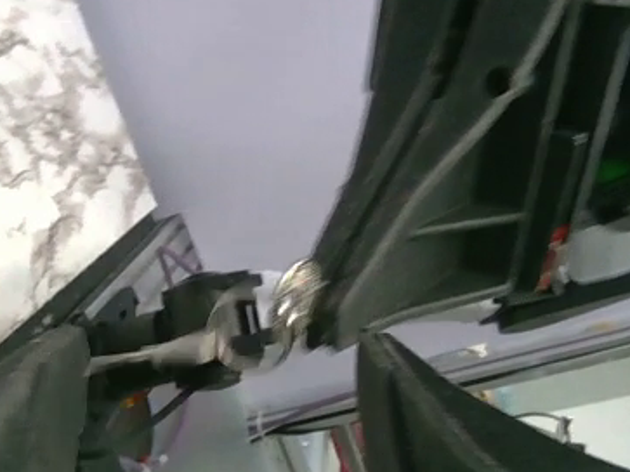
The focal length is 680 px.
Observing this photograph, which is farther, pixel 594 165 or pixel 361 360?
pixel 594 165

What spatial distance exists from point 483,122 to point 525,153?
0.03 meters

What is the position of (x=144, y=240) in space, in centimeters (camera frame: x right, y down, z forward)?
(-18.8, 0.5, 73.9)

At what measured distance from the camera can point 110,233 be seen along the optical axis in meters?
0.66

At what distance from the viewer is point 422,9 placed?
0.20m

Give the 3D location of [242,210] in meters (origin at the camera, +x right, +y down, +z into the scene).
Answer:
(-0.090, -0.030, 0.833)

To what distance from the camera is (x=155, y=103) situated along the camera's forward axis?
79.6 centimetres

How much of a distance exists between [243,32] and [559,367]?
1.762ft

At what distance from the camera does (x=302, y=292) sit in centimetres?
16.1

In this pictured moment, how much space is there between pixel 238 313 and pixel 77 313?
0.15m

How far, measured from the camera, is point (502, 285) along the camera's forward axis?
0.680ft

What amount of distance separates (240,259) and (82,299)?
11.84 inches

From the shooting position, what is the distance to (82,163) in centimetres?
64.5

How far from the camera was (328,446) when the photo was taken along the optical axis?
1.32 m

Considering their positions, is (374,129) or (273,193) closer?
(374,129)

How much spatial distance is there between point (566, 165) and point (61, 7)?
2.108 ft

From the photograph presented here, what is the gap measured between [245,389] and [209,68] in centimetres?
41.3

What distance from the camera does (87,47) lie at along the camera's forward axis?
2.420ft

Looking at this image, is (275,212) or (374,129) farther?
(275,212)

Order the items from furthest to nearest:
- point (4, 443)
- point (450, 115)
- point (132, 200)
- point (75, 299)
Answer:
1. point (132, 200)
2. point (75, 299)
3. point (450, 115)
4. point (4, 443)

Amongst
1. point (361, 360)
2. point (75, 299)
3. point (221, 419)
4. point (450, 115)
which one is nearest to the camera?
point (361, 360)

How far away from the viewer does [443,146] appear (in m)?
0.18

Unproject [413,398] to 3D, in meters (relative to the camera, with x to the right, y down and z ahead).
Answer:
(0.014, 0.024, 0.102)
